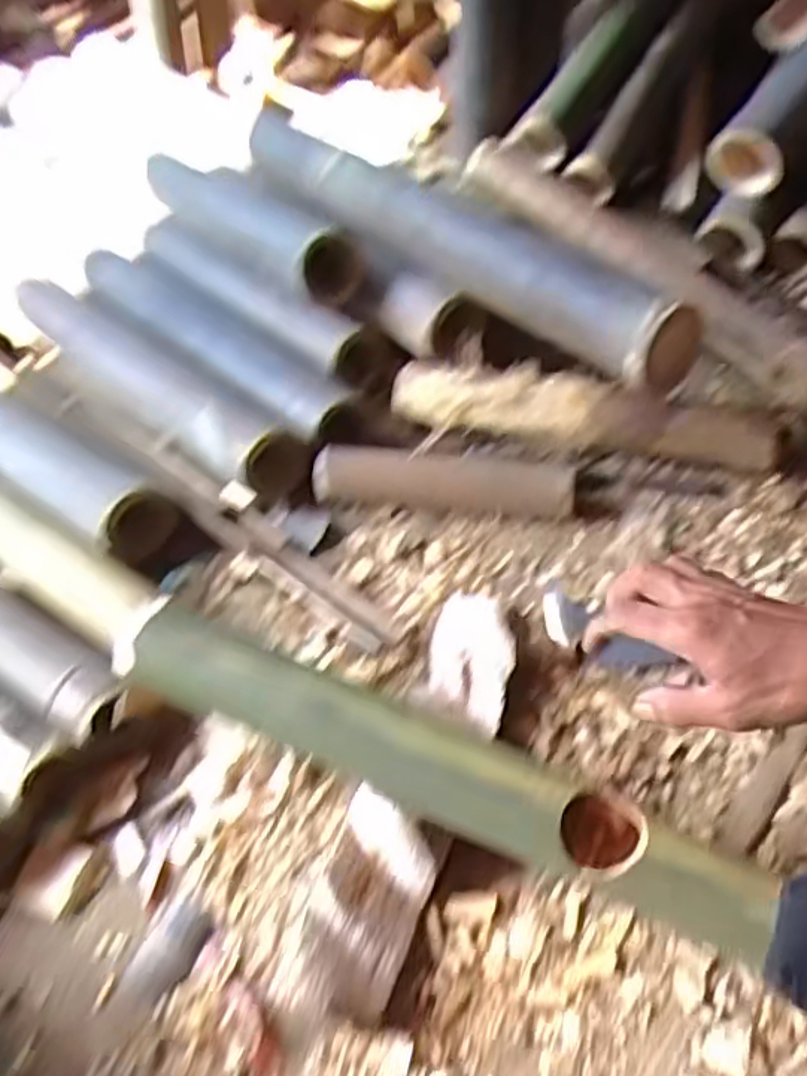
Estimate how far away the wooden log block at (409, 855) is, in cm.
59.5
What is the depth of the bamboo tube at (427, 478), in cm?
78.1
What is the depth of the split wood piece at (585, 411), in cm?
78.8
